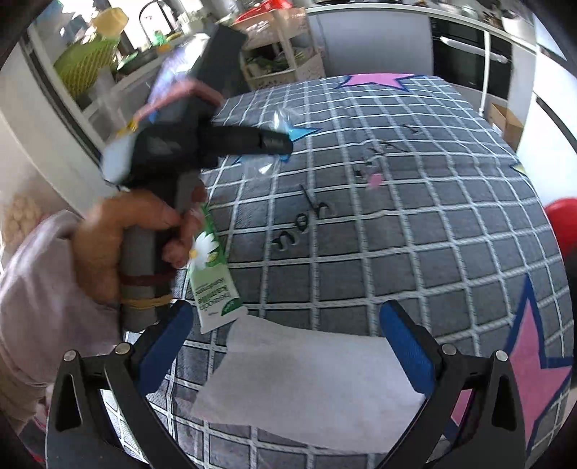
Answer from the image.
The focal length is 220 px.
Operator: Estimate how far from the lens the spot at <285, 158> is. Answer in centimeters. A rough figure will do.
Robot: 27 cm
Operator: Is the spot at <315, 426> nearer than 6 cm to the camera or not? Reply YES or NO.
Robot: NO
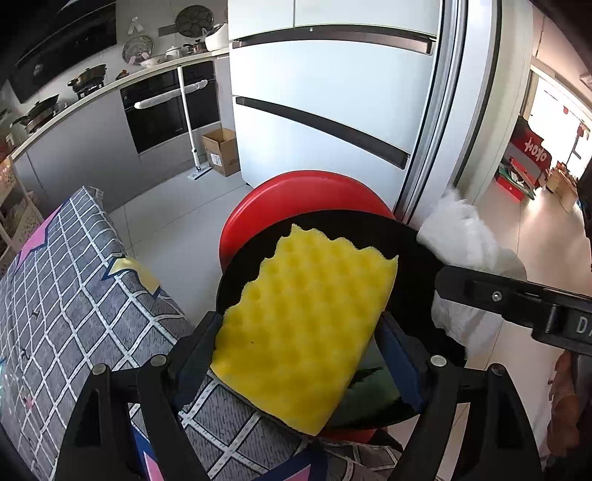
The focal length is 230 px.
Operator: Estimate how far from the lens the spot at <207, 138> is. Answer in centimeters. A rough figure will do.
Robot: 119 cm
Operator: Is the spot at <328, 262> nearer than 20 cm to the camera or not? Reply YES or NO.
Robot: YES
